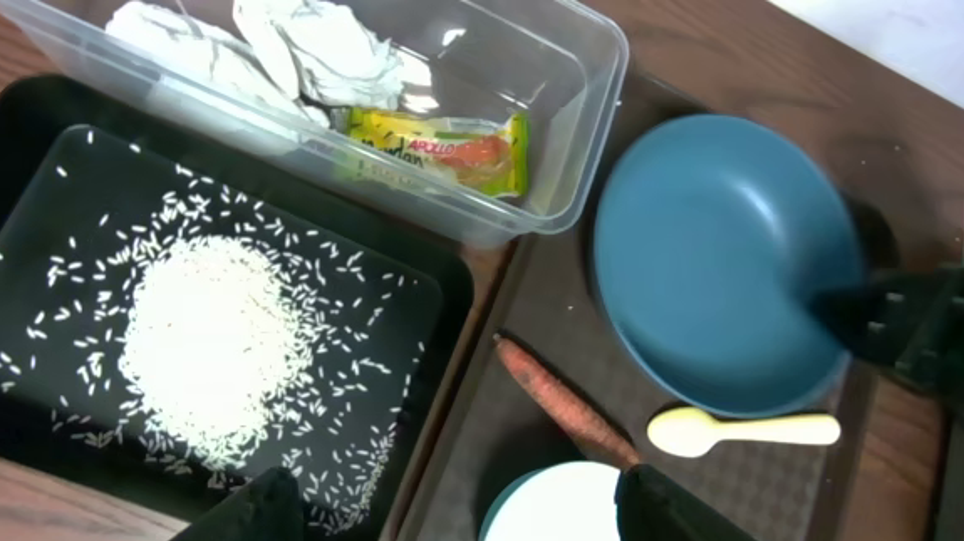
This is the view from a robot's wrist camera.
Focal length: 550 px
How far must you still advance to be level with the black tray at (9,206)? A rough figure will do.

approximately 224 mm

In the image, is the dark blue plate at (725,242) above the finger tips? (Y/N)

Y

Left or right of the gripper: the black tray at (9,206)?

left

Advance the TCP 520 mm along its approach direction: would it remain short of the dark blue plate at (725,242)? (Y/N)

N

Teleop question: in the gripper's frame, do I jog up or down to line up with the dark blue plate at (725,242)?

down

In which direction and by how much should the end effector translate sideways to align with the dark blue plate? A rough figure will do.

right: 202 mm

